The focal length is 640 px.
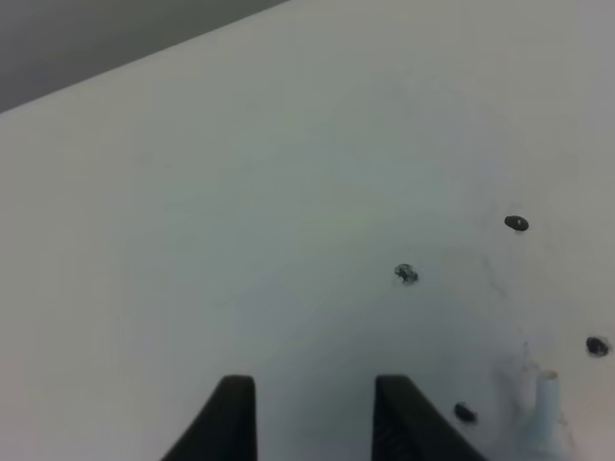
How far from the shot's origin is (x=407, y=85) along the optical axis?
38.6cm

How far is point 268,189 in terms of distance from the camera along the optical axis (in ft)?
1.238

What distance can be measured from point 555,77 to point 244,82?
0.188 m

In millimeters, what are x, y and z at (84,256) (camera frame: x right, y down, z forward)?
(-136, 16, 394)

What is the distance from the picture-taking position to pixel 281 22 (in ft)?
1.417

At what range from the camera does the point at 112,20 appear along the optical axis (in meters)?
0.544

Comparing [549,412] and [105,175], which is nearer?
[549,412]

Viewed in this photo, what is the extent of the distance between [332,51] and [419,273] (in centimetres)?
15.7

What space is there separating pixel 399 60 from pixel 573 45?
0.098 metres

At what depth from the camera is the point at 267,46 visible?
427 millimetres

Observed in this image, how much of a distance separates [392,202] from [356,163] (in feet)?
0.110

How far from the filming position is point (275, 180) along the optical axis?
1.241 ft

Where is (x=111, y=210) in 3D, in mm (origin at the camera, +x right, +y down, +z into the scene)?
(-123, -13, 404)

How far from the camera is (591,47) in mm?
373

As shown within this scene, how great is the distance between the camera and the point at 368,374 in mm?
327

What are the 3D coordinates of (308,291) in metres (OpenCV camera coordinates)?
(0.000, 0.033, 0.348)

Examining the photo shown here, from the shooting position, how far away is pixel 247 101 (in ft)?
1.353

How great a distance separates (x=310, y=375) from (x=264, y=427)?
0.035m
